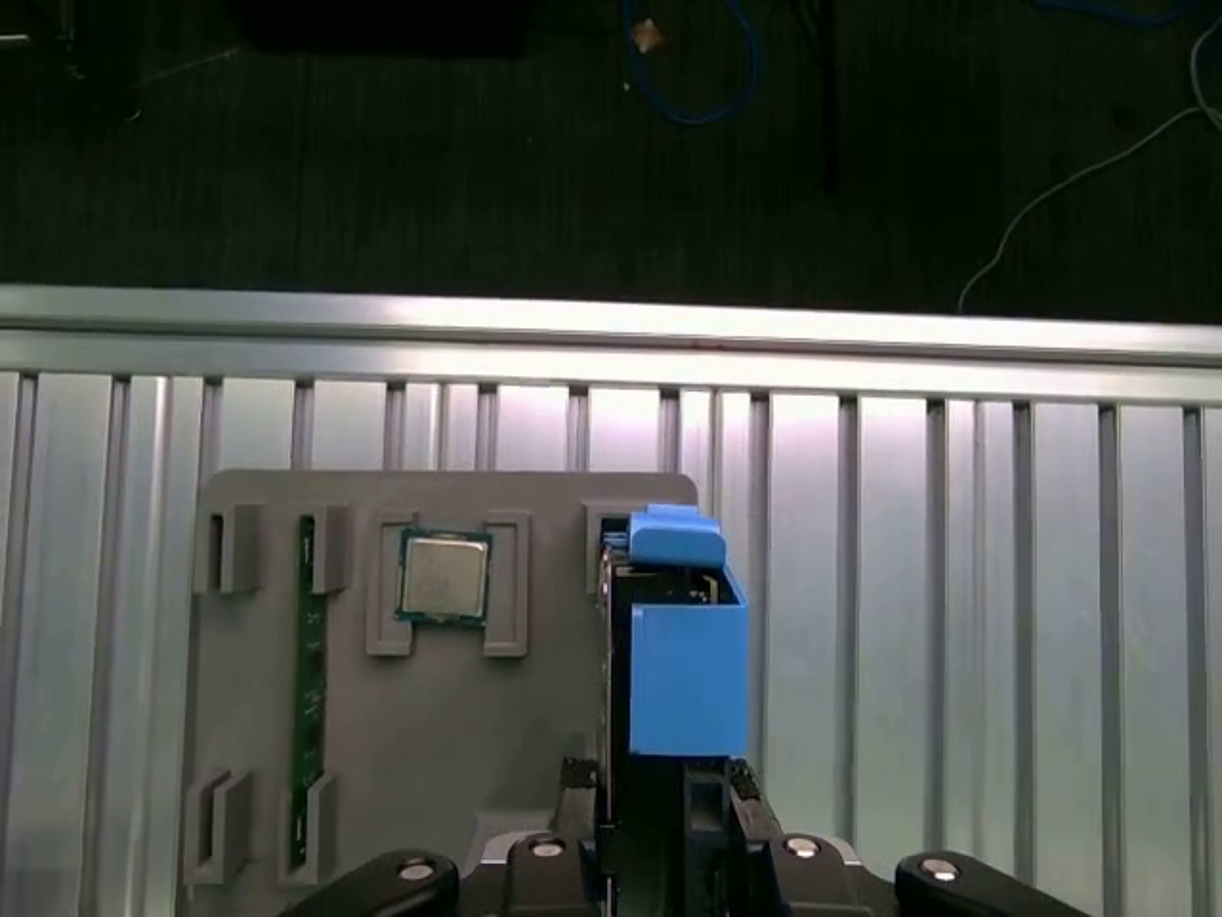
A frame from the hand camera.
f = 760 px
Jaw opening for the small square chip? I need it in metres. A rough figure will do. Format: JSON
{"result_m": 0.04}

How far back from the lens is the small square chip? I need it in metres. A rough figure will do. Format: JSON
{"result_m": 0.30}

